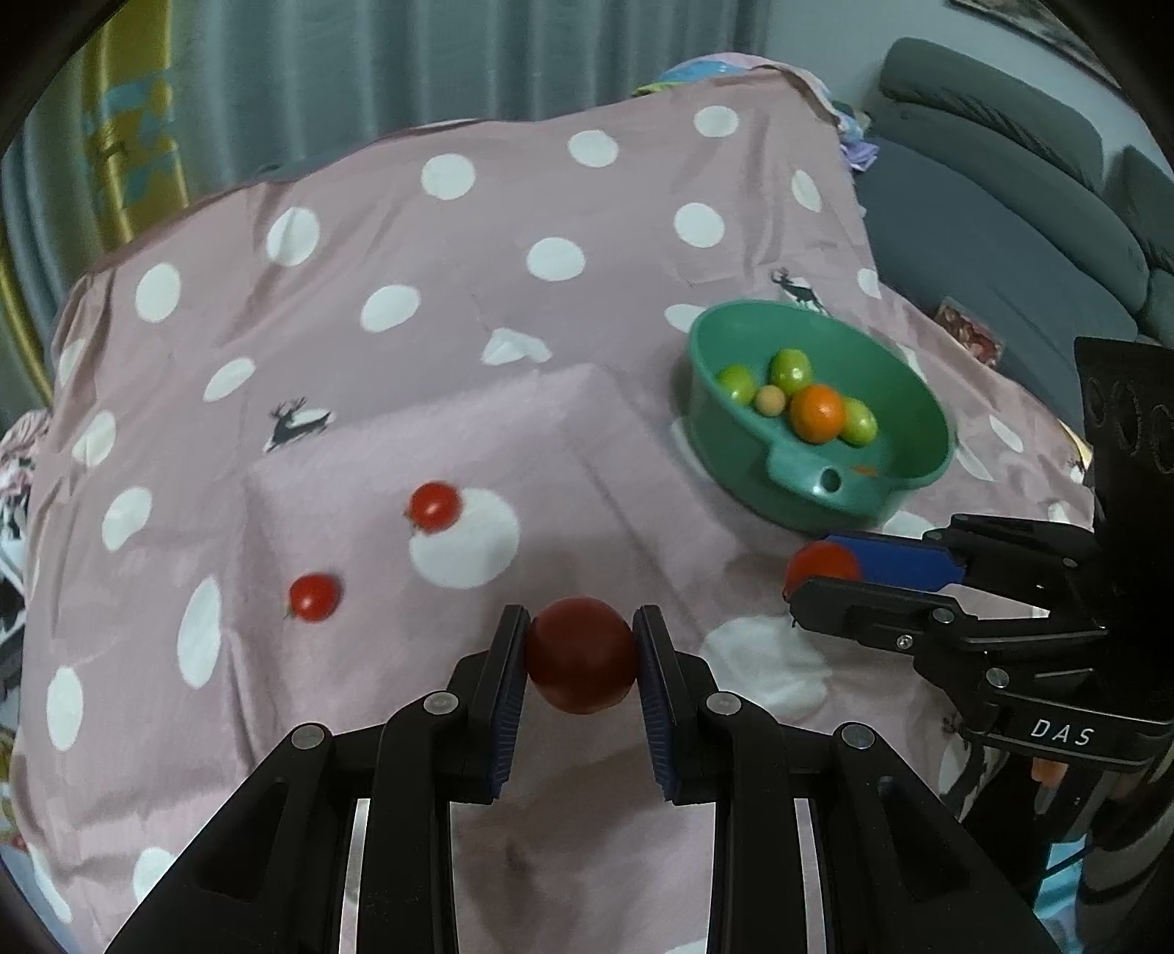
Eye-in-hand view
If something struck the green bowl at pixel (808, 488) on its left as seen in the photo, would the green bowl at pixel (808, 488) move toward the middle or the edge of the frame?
The edge
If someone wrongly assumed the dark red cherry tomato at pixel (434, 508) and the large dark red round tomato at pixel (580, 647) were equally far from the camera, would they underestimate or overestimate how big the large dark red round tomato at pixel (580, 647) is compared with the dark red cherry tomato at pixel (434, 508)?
Overestimate
